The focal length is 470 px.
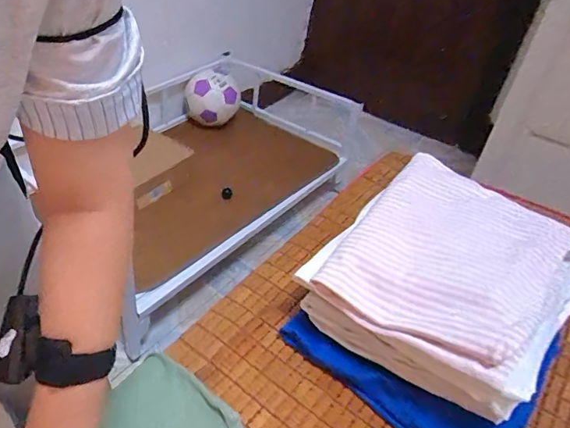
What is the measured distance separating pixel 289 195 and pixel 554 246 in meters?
1.23

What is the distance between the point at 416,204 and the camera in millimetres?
644

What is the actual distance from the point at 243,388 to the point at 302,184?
126.4 cm

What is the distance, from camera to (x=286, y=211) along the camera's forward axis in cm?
173.6

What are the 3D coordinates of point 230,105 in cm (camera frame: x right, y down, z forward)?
(-19.9, -39.0, 165.1)

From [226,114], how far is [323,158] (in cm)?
39.0

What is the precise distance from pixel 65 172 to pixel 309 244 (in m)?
0.52

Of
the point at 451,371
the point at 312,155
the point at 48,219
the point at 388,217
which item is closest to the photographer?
the point at 48,219

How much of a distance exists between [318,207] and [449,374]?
50.16 inches

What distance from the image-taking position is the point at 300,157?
1.80 m

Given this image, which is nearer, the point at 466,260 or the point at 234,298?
the point at 466,260

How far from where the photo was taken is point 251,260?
148.5 centimetres

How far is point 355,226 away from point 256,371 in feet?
0.71

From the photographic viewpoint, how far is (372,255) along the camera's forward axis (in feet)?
1.86

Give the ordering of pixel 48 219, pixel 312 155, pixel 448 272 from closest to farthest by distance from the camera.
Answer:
1. pixel 48 219
2. pixel 448 272
3. pixel 312 155

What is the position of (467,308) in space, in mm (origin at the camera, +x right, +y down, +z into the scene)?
(177, 93, 512)

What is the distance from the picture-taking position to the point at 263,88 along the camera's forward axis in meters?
1.84

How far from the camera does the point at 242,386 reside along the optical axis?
566mm

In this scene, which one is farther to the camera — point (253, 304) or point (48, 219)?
point (253, 304)

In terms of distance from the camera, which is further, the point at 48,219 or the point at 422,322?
the point at 422,322

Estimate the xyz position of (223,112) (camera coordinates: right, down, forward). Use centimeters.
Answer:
(-22.4, -36.4, 164.7)

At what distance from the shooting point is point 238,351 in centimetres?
59.9

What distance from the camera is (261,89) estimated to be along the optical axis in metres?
1.84
